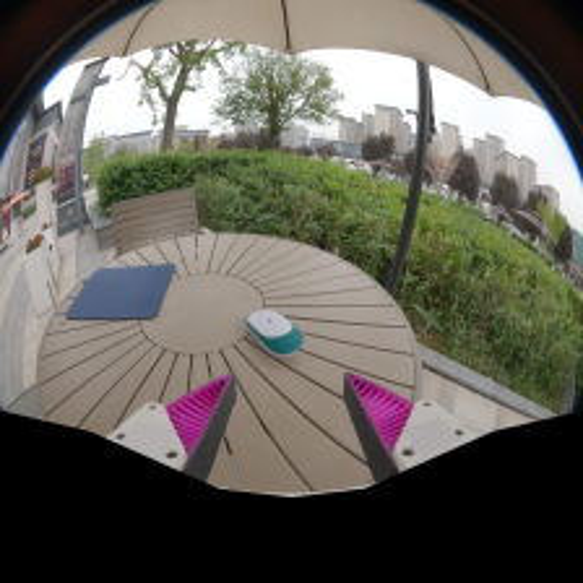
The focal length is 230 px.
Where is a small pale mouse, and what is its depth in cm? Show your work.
Position in the image: (274, 331)
Opposite edges: (261, 344), (285, 320)
Size in pixels = sqrt((285 - 261)^2 + (344 - 320)^2) = 34 px
Physical size: about 5.1 cm
Depth = focal length * physical size / size in pixels = 230 * 5.1 / 34 = 34.5 cm
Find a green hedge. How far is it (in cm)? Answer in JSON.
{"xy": [469, 292], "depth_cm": 127.2}
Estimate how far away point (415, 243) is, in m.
1.411
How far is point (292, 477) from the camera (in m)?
0.170
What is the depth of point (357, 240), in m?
1.666
